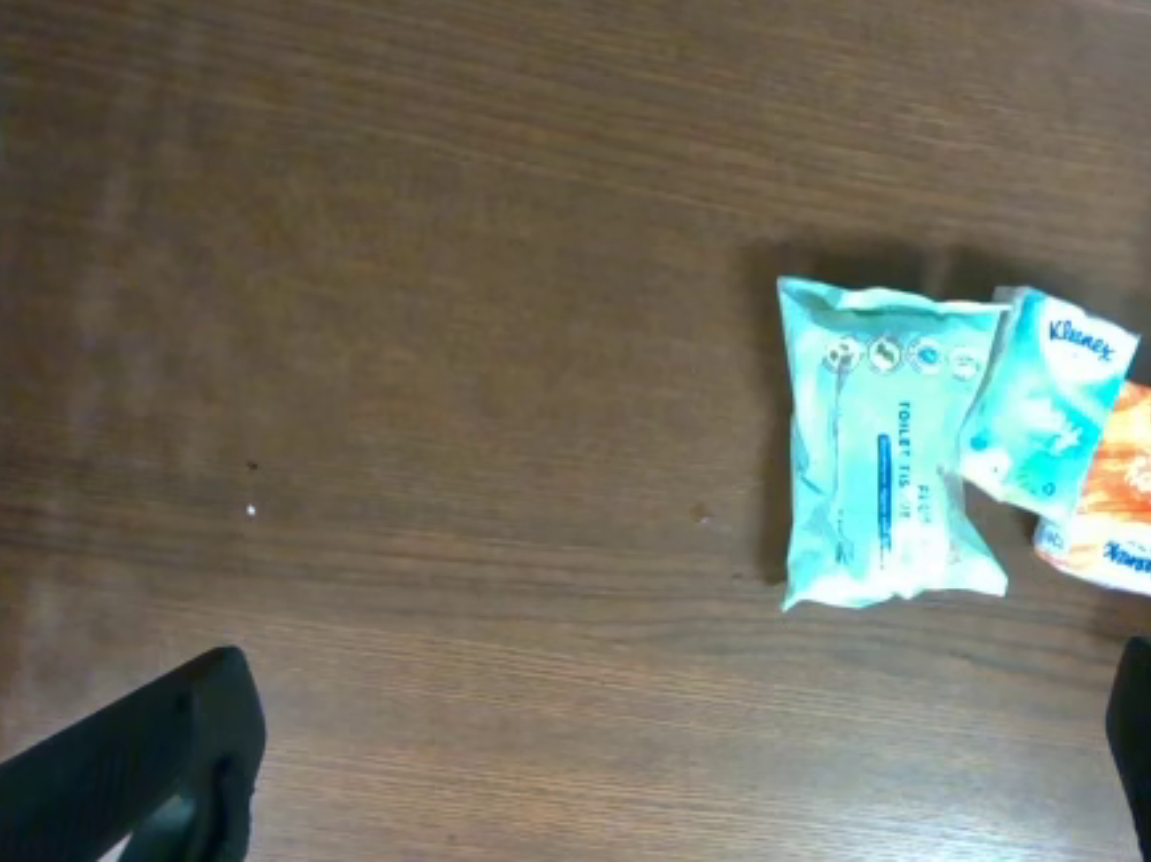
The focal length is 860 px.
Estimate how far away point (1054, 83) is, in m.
0.341
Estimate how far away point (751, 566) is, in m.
0.335
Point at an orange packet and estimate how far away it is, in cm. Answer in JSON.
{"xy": [1128, 539], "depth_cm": 32.5}
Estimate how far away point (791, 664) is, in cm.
33.8
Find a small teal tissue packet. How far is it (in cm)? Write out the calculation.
Pixel: (887, 346)
Opposite edges: (890, 293), (896, 596)
Apparent span = √((896 - 890)² + (596 - 293)²) = 303 px
Actual span ≈ 11.0 cm
Distance from the camera = focal length · actual span / apparent span = 860 · 11.0 / 303 = 31.2 cm
